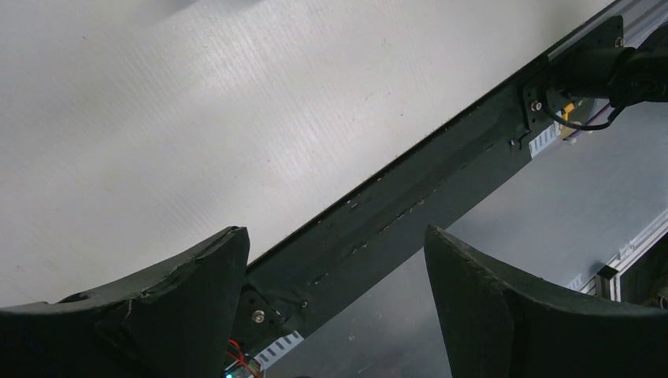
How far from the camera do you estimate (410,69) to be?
1.193ft

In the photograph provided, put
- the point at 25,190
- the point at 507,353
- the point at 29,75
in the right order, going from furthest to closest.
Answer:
the point at 25,190 > the point at 29,75 > the point at 507,353

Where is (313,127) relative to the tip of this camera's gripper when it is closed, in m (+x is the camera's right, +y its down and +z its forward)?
(-0.024, -0.084, 0.190)

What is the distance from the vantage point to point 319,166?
0.36 meters

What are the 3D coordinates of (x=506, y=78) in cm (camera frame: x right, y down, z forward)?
(21.1, -14.4, 42.7)

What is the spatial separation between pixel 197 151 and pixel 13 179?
0.430 feet

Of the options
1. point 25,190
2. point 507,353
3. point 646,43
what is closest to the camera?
point 507,353

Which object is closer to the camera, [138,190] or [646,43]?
[138,190]

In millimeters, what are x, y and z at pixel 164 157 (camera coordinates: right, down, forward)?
(-150, -31, 292)

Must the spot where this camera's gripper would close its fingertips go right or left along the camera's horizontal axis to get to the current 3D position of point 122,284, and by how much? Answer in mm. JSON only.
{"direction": "left", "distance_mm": 52}

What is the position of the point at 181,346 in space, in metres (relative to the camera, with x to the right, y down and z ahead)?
(-0.041, 0.040, 0.089)

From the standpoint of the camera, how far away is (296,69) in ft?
1.03

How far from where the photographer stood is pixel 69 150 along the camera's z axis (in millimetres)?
262

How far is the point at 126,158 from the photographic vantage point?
11.02 inches

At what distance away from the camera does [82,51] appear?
0.806 feet

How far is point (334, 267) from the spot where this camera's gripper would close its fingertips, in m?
0.27

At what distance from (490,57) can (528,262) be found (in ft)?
1.23

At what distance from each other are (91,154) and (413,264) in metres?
0.38

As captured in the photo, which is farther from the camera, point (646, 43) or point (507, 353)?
point (646, 43)

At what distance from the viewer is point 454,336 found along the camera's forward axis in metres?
0.11

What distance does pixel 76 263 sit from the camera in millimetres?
290

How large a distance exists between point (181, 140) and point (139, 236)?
0.314 ft

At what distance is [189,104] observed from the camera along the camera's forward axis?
0.940ft

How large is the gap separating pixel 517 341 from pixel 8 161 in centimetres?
33.7

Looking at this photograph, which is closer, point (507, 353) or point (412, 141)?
point (507, 353)

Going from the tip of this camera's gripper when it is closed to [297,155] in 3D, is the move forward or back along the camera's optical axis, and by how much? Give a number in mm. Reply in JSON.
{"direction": "forward", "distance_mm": 193}

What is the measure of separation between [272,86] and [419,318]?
391mm
